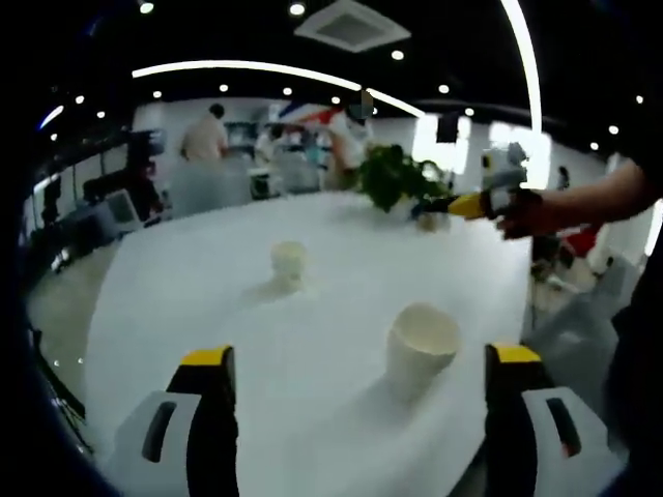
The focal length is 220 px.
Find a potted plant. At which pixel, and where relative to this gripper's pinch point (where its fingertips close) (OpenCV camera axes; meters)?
(399, 178), offset (0.163, -0.322, 0.618)

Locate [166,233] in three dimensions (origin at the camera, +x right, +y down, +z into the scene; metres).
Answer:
(-0.742, -0.084, 0.631)

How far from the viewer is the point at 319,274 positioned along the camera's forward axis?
0.488 m

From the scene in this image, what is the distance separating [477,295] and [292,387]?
428mm

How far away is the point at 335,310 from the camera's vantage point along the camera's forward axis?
15.13 inches

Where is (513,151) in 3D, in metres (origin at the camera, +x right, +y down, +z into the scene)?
(0.237, -0.154, 0.239)

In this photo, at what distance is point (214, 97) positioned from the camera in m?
3.208

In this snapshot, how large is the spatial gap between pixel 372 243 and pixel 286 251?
32.8 centimetres

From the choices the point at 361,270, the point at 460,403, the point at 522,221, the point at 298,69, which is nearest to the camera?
the point at 460,403

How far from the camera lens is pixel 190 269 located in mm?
442

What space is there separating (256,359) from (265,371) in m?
0.025

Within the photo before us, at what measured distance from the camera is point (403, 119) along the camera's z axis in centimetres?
550.4

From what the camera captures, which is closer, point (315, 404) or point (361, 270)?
point (315, 404)

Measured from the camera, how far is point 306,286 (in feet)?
1.452

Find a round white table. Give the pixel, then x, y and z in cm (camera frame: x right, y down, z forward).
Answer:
(311, 342), at (-6.5, 13.2, 31.1)

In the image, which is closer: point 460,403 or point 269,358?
point 460,403

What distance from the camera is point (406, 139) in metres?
5.637

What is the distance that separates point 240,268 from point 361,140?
4.690ft

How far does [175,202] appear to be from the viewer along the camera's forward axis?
0.768m
